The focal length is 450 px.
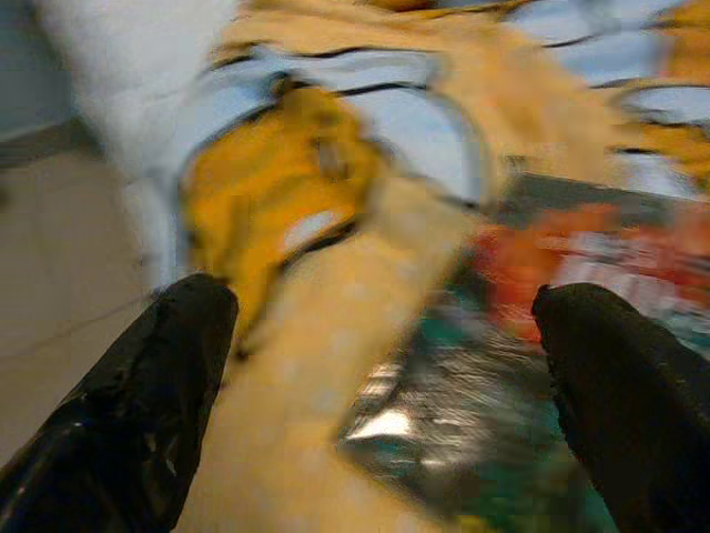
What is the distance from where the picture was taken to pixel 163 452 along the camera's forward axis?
66 millimetres

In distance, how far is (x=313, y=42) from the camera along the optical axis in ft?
1.04

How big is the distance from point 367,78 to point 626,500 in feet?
0.86

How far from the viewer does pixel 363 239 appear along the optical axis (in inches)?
8.83

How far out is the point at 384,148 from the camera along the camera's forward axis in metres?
0.25

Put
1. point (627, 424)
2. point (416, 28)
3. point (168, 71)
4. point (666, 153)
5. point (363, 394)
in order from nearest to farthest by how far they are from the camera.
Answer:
point (627, 424)
point (363, 394)
point (666, 153)
point (416, 28)
point (168, 71)

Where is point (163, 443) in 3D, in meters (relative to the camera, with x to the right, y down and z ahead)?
(-0.028, 0.026, 0.066)

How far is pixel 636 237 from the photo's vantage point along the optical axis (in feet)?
0.67

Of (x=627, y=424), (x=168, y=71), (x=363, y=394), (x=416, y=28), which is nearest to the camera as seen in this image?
(x=627, y=424)

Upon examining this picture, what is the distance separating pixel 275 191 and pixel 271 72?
0.254ft

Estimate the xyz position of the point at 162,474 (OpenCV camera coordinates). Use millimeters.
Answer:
(-28, 31, 66)

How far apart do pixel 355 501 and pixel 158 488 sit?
0.384 feet

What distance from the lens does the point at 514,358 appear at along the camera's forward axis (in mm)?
182

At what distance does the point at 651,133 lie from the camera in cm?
28.6

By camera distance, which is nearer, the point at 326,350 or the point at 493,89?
the point at 326,350

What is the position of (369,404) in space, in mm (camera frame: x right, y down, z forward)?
(6, 56, 180)

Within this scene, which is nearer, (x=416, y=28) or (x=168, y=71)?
(x=416, y=28)

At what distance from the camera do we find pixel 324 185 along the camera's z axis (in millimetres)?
242

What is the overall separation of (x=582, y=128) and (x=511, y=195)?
7.2cm

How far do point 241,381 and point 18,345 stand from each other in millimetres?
961

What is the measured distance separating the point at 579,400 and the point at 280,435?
5.04 inches

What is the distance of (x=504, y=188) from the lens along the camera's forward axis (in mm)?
242

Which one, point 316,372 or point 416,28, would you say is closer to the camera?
point 316,372
